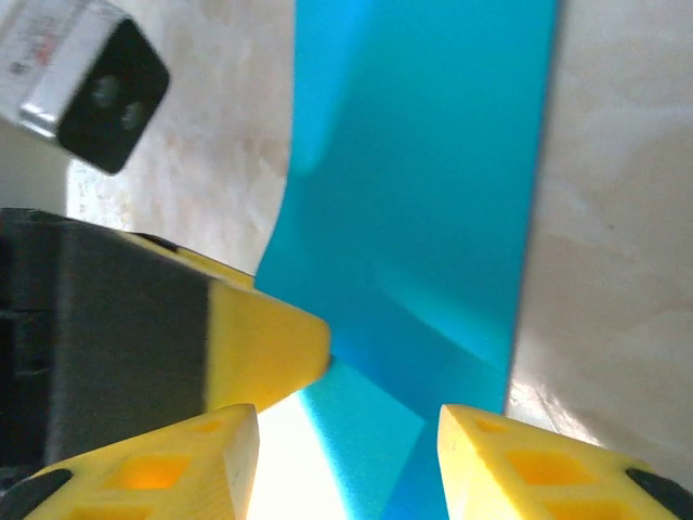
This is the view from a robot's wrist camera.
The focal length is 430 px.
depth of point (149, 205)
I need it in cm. 29.9
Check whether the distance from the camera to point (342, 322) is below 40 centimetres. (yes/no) Yes
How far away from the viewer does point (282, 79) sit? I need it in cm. 16.8
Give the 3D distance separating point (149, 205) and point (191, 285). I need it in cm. 23.4
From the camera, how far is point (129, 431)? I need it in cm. 9.1
